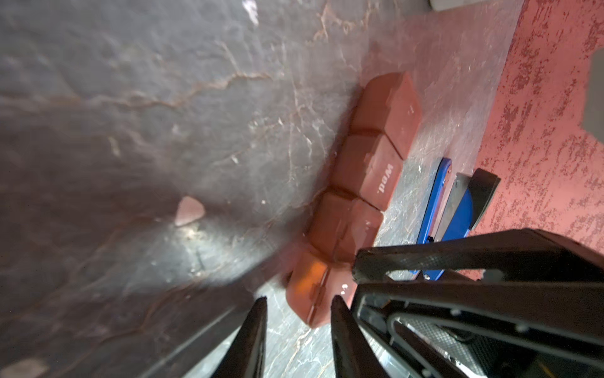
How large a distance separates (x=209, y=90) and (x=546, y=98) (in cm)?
65.4

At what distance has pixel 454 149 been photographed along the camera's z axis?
306mm

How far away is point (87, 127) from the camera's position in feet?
0.152

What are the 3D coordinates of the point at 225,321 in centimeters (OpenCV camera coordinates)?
(-3.1, 5.2, 8.8)

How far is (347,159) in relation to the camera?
105mm

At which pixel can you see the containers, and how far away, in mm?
(375,170), 100 mm

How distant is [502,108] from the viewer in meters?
0.479

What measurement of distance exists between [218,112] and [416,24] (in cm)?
14.3

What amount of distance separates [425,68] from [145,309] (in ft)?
0.692

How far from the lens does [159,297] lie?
0.219 ft

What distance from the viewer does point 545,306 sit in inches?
2.43

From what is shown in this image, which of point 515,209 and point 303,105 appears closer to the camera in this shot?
point 303,105

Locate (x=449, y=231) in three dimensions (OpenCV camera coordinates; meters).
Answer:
(0.189, 0.051, 0.268)

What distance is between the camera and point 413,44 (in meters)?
0.139

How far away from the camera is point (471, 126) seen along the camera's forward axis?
13.83 inches

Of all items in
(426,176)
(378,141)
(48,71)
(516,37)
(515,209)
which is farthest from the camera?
(515,209)

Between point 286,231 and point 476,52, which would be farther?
point 476,52

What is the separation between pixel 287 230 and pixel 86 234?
6.8cm
